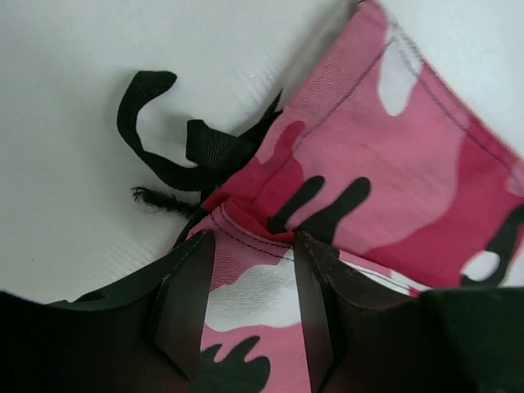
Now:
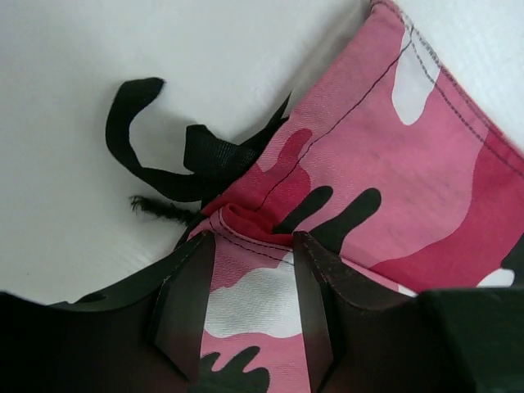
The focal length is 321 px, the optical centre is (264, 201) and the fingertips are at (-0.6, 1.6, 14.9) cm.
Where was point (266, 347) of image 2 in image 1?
[266, 336]
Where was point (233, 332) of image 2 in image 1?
[234, 324]
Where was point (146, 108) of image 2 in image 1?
[155, 97]
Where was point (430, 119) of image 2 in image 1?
[414, 110]
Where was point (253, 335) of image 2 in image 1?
[253, 326]
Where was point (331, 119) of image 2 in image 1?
[322, 111]
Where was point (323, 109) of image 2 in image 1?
[315, 102]
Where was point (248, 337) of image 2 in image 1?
[249, 328]
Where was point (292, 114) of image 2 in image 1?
[285, 108]
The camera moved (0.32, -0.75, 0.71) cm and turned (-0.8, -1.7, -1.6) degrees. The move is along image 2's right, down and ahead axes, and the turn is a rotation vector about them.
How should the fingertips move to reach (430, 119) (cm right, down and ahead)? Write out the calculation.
Match in image 1: (414, 110)
Lens distortion: small
Without the rotation = (414, 110) rotated by (0.8, 1.7, 1.6) degrees = (429, 108)
Parallax in y = 108 − 119 = -11 px
Pixels from centre = 108 − 201 = -93 px
Depth = (focal length × move down − pixels from centre × move ahead) ÷ parallax = (321 × (-0.75) − (-93) × 0.71) ÷ (-11) = (-240.75 − (-66.03)) ÷ (-11) = -174.72 ÷ (-11) = 15.9 cm
Right of the camera = (x − centre x) × depth ÷ focal length = (430 − 264) × 15.9 ÷ 321 = 8.2 cm
Down from the camera = (y − centre y) × depth ÷ focal length = (119 − 201) × 15.9 ÷ 321 = -4.1 cm
From the fingertips = (right, down, depth) − fingertips = (8.2, -4.1, 15.9) − (-0.6, 1.6, 14.9) = (8.8, -5.7, 1.0) cm
Would closing now pinch that exact spot? no
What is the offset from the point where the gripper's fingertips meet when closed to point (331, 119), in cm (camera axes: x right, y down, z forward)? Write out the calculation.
Match in image 1: (322, 111)
Lens distortion: small
Without the rotation = (322, 111) rotated by (0.8, 1.7, 1.6) degrees = (335, 107)
Parallax in y = 107 − 119 = -12 px
Pixels from centre = 107 − 201 = -94 px
Depth = (focal length × move down − pixels from centre × move ahead) ÷ parallax = (321 × (-0.75) − (-94) × 0.71) ÷ (-12) = (-240.75 − (-66.74)) ÷ (-12) = -174.01 ÷ (-12) = 14.5 cm
Right of the camera = (x − centre x) × depth ÷ focal length = (331 − 264) × 14.5 ÷ 321 = 3.0 cm
Down from the camera = (y − centre y) × depth ÷ focal length = (119 − 201) × 14.5 ÷ 321 = -3.7 cm
From the fingertips = (right, down, depth) − fingertips = (3.0, -3.7, 14.5) − (-0.6, 1.6, 14.9) = (3.6, -5.3, -0.4) cm
Would closing now pinch that exact spot? no
